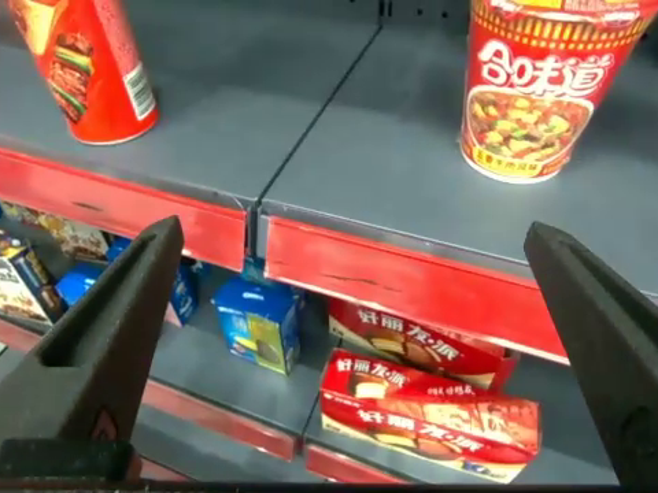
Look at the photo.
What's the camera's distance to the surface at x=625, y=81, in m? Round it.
It's roughly 0.38m from the lens.
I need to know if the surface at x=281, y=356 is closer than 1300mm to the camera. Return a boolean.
true
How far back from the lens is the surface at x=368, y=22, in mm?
It's about 475mm away.
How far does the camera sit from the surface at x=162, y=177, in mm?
Around 307mm.
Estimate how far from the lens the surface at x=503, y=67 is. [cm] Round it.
Roughly 24cm.
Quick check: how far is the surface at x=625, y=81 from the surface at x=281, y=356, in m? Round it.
~0.51m
